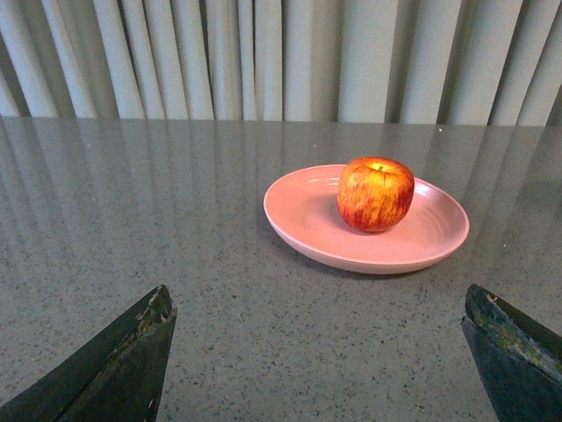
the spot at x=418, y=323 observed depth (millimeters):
246
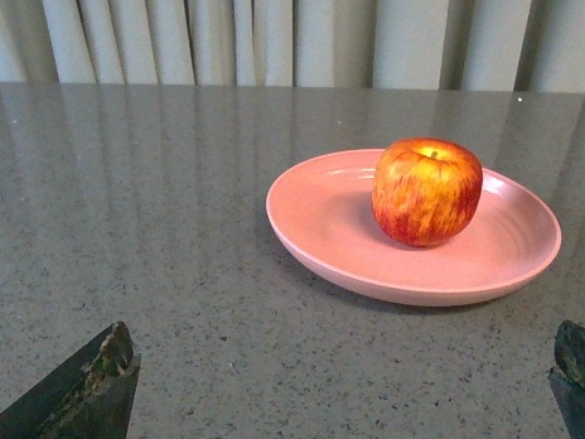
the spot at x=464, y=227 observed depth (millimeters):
325
